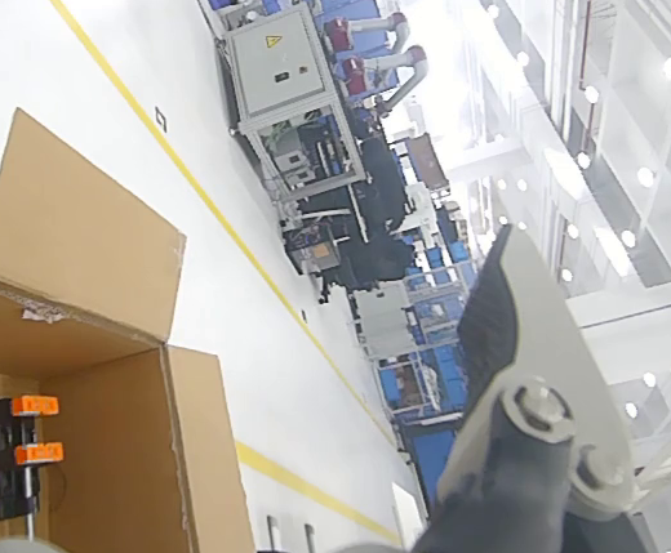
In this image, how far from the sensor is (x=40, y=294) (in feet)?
1.394

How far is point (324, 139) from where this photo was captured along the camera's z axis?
523.8 centimetres

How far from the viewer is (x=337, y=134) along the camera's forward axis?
5.205 metres

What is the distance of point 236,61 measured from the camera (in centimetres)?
499.7

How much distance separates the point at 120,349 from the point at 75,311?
132mm

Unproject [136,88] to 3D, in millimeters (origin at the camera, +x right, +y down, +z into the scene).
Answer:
(-1001, -956, 2960)

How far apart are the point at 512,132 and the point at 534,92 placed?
508mm

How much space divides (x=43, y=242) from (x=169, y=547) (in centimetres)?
32.0

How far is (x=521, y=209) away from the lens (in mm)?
7709

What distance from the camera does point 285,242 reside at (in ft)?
18.032

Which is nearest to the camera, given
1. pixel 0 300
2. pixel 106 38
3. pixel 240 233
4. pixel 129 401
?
pixel 0 300

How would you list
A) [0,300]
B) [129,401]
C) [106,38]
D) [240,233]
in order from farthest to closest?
[240,233]
[106,38]
[129,401]
[0,300]

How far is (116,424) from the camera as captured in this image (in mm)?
614

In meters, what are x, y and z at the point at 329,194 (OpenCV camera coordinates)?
(-0.048, -0.729, 5.516)

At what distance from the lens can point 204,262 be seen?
3.293 metres

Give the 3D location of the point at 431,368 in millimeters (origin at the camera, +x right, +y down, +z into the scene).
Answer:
(1041, 999, 7388)

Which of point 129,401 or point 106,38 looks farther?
point 106,38

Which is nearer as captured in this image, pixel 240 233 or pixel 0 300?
pixel 0 300

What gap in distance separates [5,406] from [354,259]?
5.385m

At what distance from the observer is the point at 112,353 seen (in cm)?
59.9

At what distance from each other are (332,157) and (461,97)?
8.740 feet

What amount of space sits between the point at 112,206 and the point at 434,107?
717.1 cm
